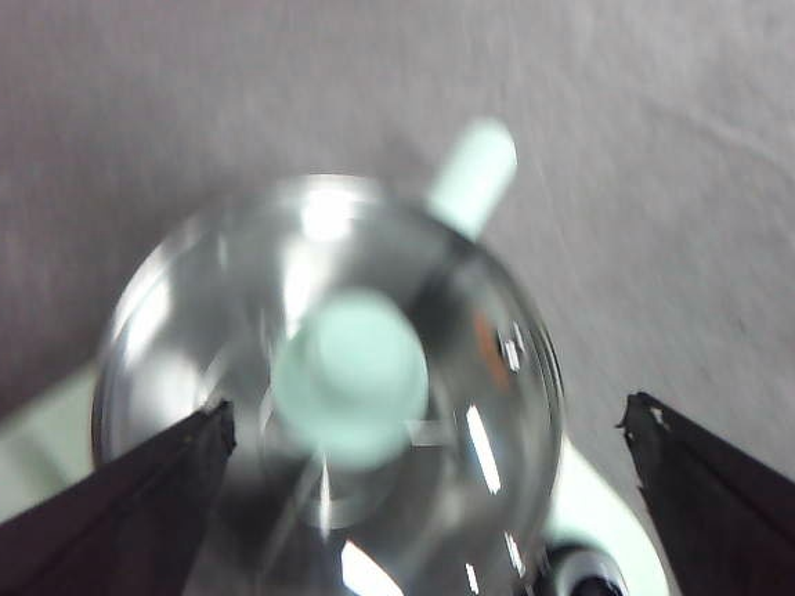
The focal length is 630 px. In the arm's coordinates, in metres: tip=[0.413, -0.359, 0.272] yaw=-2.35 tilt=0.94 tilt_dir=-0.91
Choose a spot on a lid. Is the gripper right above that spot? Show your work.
Lid: pixel (434, 509)
Where the gripper would land: (371, 537)
Offset right in the image ≈ 0.022 m
Offset up in the image ≈ 0.009 m
Image right, in the arm's axes = (cos(yaw), sin(yaw)) = (cos(-2.35), sin(-2.35)) = (-0.703, -0.711)
Image up, in the arm's axes = (-sin(yaw), cos(yaw)) = (0.711, -0.703)
Move = offset right × image right + offset up × image up = 0.022 × (-0.703, -0.711) + 0.009 × (0.711, -0.703) = (-0.009, -0.022) m
Goal = tip + move = (0.413, -0.359) + (-0.009, -0.022) = (0.404, -0.381) m
Length of the move = √((-0.009)² + (-0.022)²) = 0.024 m
Lined up (within 0.02 m)? 0.024 ≥ 0.02, so no
